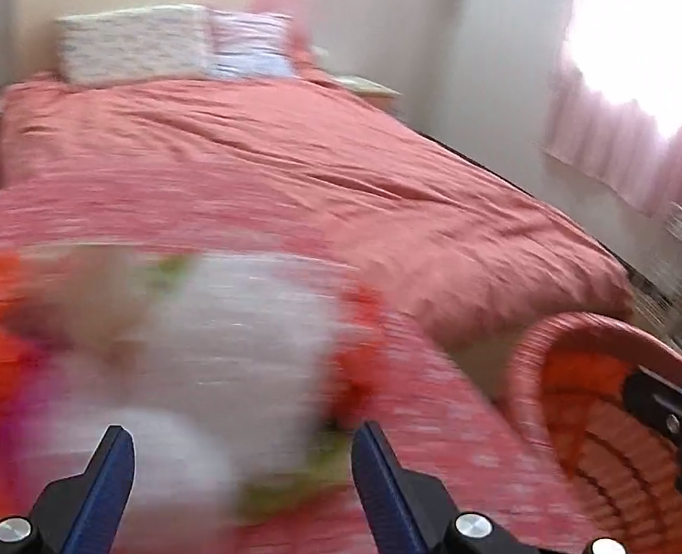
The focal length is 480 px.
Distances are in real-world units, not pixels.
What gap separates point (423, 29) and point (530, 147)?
1.035m

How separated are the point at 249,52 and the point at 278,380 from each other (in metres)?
2.253

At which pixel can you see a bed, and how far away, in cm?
(286, 171), 121.1 cm

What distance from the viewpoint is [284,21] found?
2246mm

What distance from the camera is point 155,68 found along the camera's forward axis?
6.074 ft

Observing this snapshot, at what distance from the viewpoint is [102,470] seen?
0.085 metres

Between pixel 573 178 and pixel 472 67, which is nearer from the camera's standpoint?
pixel 573 178

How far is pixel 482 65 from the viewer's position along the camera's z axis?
2801 millimetres

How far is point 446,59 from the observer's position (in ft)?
9.895

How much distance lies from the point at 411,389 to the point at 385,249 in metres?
0.632

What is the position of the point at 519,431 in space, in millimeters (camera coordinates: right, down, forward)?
(116, 93, 281)

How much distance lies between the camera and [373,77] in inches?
113.55

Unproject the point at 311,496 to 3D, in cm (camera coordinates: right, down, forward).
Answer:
(-1.1, 9.9, 20.5)

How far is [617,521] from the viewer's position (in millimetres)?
415

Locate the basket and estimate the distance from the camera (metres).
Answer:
(561, 328), 0.384 metres

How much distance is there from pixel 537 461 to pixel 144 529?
0.669 ft

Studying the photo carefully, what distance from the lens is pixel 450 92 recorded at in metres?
3.071

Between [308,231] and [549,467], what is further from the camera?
[308,231]

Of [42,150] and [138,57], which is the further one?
[138,57]
